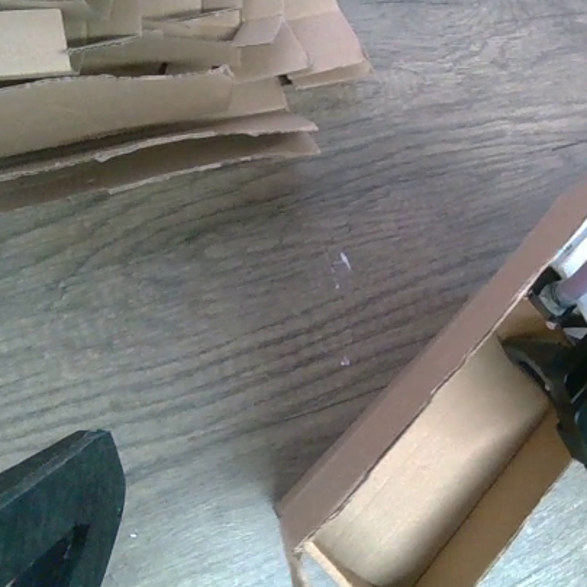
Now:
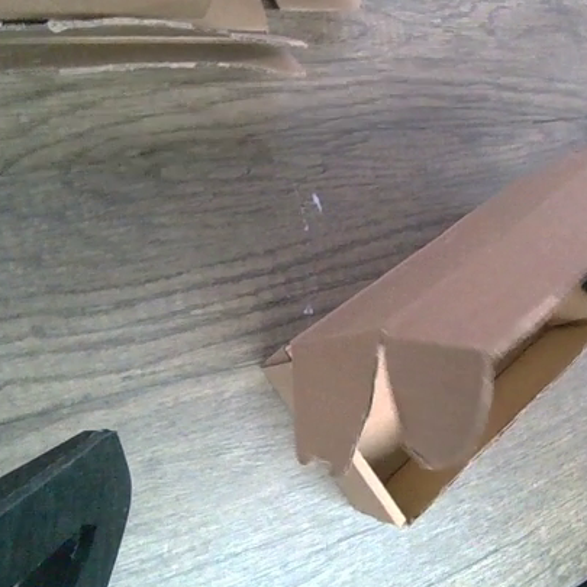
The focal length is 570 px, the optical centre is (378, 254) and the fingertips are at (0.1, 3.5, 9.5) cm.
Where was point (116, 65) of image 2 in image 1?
[154, 178]
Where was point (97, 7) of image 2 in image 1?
[135, 121]
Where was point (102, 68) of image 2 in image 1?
[143, 182]
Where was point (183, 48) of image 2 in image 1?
[209, 146]
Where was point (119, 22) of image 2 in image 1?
[152, 143]
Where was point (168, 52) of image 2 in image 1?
[197, 155]
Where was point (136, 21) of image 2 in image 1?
[166, 139]
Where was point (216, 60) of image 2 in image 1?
[238, 156]
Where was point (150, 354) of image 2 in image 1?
[209, 416]
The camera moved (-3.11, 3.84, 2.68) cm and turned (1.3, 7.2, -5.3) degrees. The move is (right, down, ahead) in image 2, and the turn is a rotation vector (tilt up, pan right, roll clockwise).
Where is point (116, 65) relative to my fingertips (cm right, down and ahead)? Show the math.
Same point in image 1: (154, 178)
Lens distortion: small
Without the rotation = (154, 178) rotated by (-1.3, -7.2, 5.3) degrees = (76, 162)
Shift in y = 162 - 65 = 97 px
Pixels from centre = 162 - 254 = -92 px
Depth = (focal length * move down - pixels from centre * move ahead) / shift = (570 * 3.84 - (-92) * 2.68) / 97 = (2188.8 - (-246.56)) / 97 = 2435.36 / 97 = 25.1 cm
Right of the camera = (x - centre x) * depth / focal length = (116 - 378) * 25.1 / 570 = -11.5 cm
Down from the camera = (y - centre y) * depth / focal length = (65 - 254) * 25.1 / 570 = -8.3 cm
Offset = (right, down, depth) - fingertips = (-11.5, -8.3, 25.1) - (0.1, 3.5, 9.5) = (-11.6, -11.8, 15.6) cm
Between the fingers? no
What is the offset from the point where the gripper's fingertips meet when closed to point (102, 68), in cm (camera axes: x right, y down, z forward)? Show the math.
Same point in image 1: (143, 182)
Lens distortion: small
Without the rotation = (143, 182) rotated by (-1.3, -7.2, 5.3) degrees = (63, 165)
Shift in y = 165 - 68 = 97 px
Pixels from centre = 165 - 254 = -89 px
Depth = (focal length * move down - pixels from centre * move ahead) / shift = (570 * 3.84 - (-89) * 2.68) / 97 = (2188.8 - (-238.52)) / 97 = 2427.32 / 97 = 25.0 cm
Right of the camera ~ -12.3 cm
Down from the camera ~ -8.3 cm
Offset = (right, down, depth) - fingertips = (-12.3, -8.3, 25.0) - (0.1, 3.5, 9.5) = (-12.4, -11.8, 15.5) cm
Between the fingers? no
